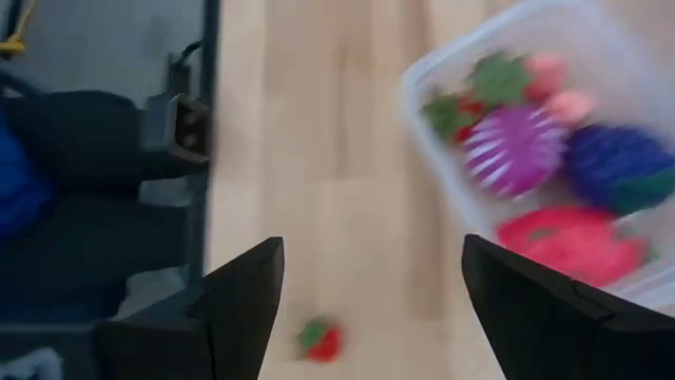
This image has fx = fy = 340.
gripper move toward the small strawberry near (320, 338): Left 2.3 cm, down 11.2 cm, forward 7.9 cm.
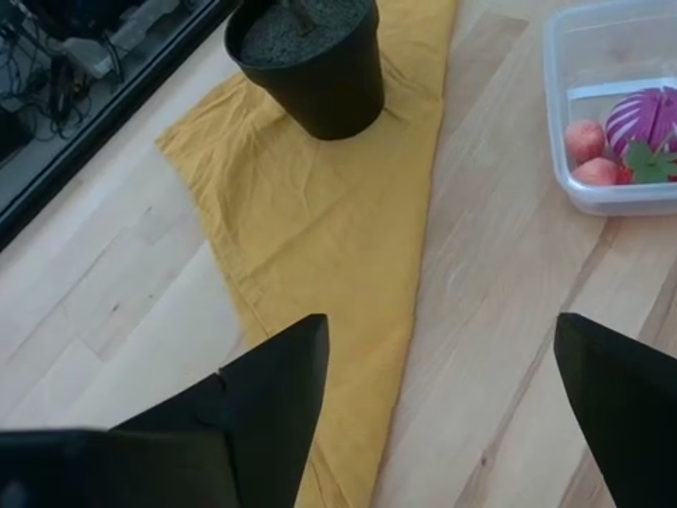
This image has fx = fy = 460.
gripper move toward the pink striped ball: Right 14.9 cm, up 4.4 cm, forward 20.5 cm.
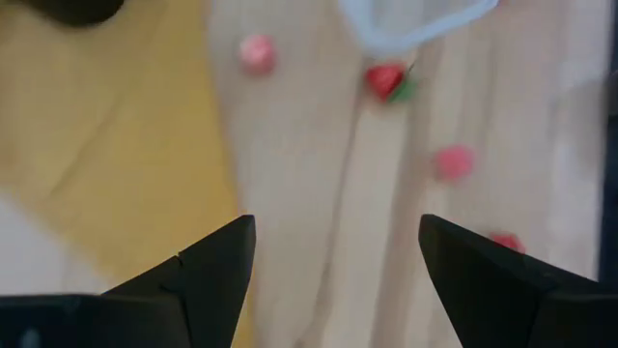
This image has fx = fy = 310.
gripper move toward the red strawberry near (384, 76): Right 5.2 cm, up 4.5 cm, forward 18.6 cm.
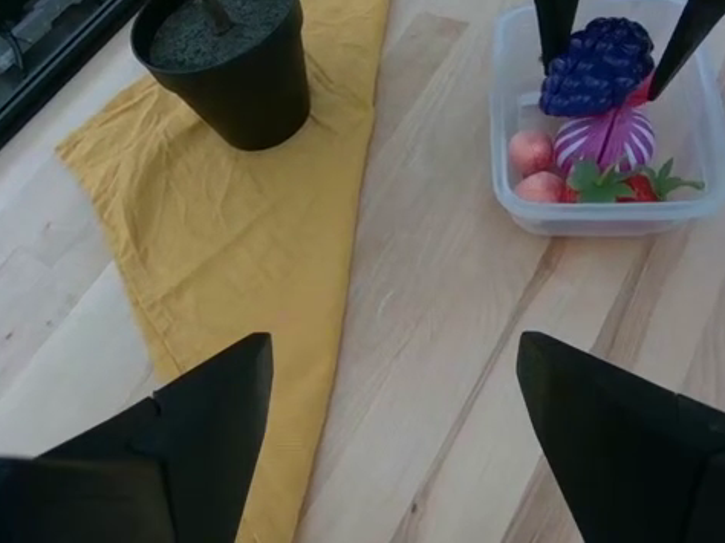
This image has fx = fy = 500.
gripper move toward the pink striped ball: Right 13.9 cm, up 3.1 cm, forward 20.0 cm.
